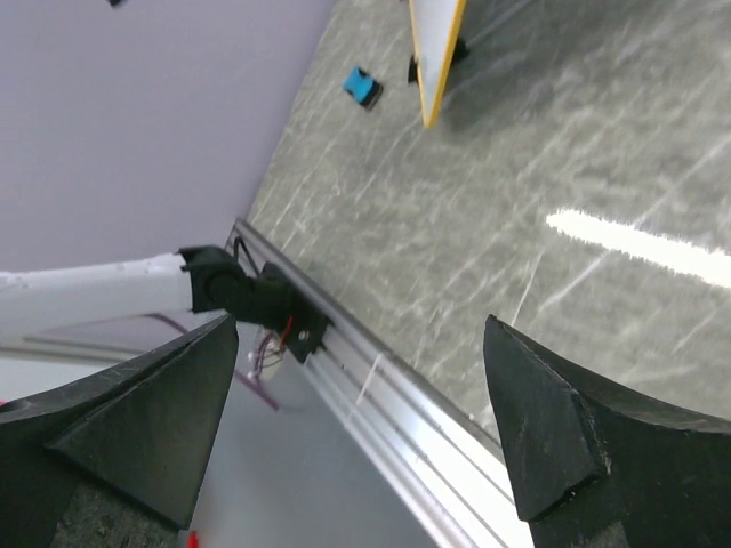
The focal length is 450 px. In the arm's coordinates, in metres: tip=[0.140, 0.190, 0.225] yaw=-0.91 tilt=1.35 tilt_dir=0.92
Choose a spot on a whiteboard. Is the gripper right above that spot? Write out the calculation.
Whiteboard: pixel (440, 39)
Going straight down, the gripper lands at: (637, 379)
Gap right in the picture ~ -0.071 m
Gap up in the picture ~ 0.283 m
Picture right, in the arm's axes = (cos(yaw), sin(yaw)) = (cos(-0.91), sin(-0.91)) = (0.614, -0.790)
Picture up, in the arm's axes = (-sin(yaw), cos(yaw)) = (0.790, 0.614)
Move = gap right * picture right + gap up * picture up = -0.071 * (0.614, -0.790) + 0.283 * (0.790, 0.614) = (0.180, 0.230) m
New position = tip + move = (0.140, 0.190) + (0.180, 0.230) = (0.320, 0.420) m
Length of the move = sqrt(0.180**2 + 0.230**2) = 0.292 m
Lined up (within 0.02 m)? 0.292 >= 0.02, so no
